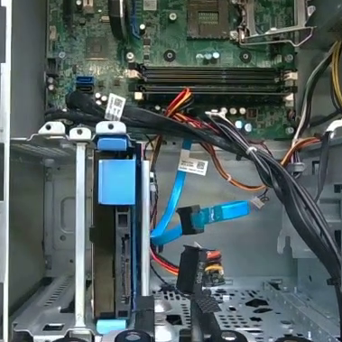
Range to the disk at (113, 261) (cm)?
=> Roughly 20.9 cm.
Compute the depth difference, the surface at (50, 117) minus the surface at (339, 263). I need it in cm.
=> 7.0 cm farther.
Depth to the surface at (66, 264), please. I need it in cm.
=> About 35.1 cm.
